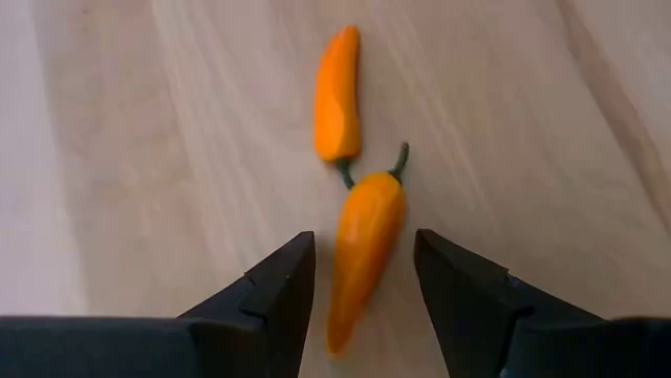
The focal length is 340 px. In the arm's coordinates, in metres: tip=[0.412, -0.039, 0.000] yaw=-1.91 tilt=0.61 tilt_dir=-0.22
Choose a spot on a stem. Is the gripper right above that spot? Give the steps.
Stem: at (399, 167)
Going straight down, the gripper lands at: (369, 251)
Error right in the image ≈ 0.010 m
Error up in the image ≈ 0.028 m
Image right, in the arm's axes = (cos(yaw), sin(yaw)) = (cos(-1.91), sin(-1.91)) = (-0.333, -0.943)
Image up, in the arm's axes = (-sin(yaw), cos(yaw)) = (0.943, -0.333)
Move = error right × image right + error up × image up = 0.010 × (-0.333, -0.943) + 0.028 × (0.943, -0.333) = (0.023, -0.019) m
Goal = tip + move = (0.412, -0.039) + (0.023, -0.019) = (0.435, -0.058) m
Length of the move = √(0.023² + (-0.019)²) = 0.030 m
Lined up (within 0.02 m)? 0.030 ≥ 0.02, so no
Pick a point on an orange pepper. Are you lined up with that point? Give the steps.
Orange pepper: at (337, 119)
Going straight down, the gripper lands at: (369, 251)
Error right in the image ≈ -0.009 m
Error up in the image ≈ 0.041 m
Image right, in the arm's axes = (cos(yaw), sin(yaw)) = (cos(-1.91), sin(-1.91)) = (-0.333, -0.943)
Image up, in the arm's axes = (-sin(yaw), cos(yaw)) = (0.943, -0.333)
Move = error right × image right + error up × image up = -0.009 × (-0.333, -0.943) + 0.041 × (0.943, -0.333) = (0.042, -0.005) m
Goal = tip + move = (0.412, -0.039) + (0.042, -0.005) = (0.454, -0.044) m
Length of the move = √(0.042² + (-0.005)²) = 0.042 m
Lined up (within 0.02 m)? 0.042 ≥ 0.02, so no
